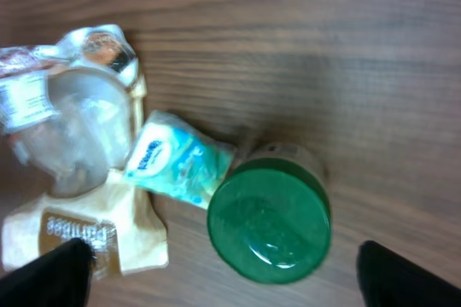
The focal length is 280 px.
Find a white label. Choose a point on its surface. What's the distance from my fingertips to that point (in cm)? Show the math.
Where the fingertips would meet: pixel (230, 253), depth ≈ 9.5 cm
White label: pixel (17, 102), depth ≈ 22.0 cm
Ahead = object depth - fingertip depth = 22.0 - 9.5 = 12.5 cm
Right of the fingertips ≈ -17.1 cm
Down from the fingertips ≈ -7.4 cm
Total distance = sqrt(ahead^2 + right^2 + down^2) = sqrt(12.5^2 + (-17.1)^2 + (-7.4)^2) = 22.4 cm
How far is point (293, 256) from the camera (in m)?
0.143
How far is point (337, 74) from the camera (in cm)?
19.7
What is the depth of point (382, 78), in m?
0.190
